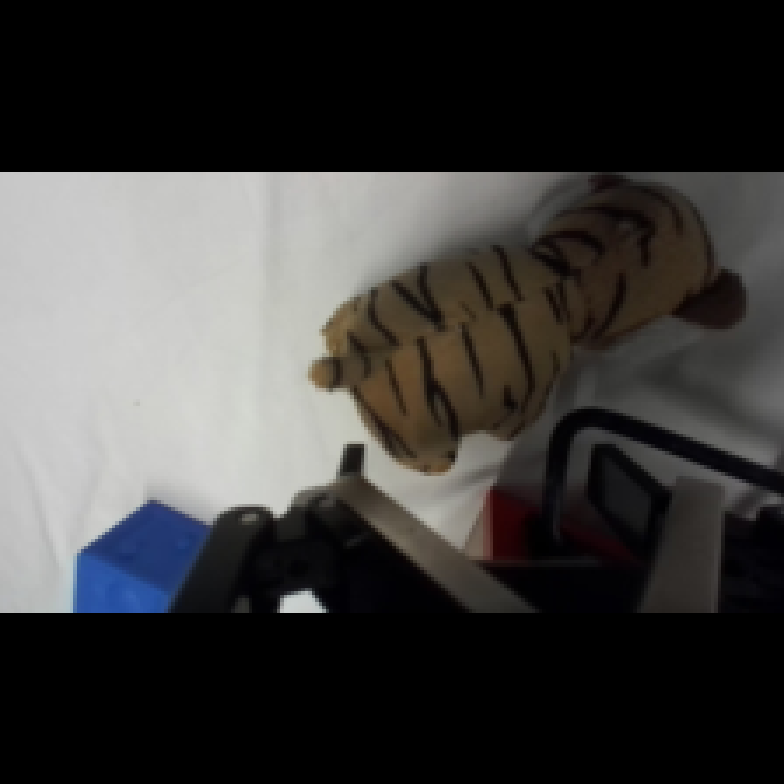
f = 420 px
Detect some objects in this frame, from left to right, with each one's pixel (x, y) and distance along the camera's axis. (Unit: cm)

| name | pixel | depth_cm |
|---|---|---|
| blue block | [138, 565] | 22.7 |
| tiger plush toy | [446, 351] | 13.5 |

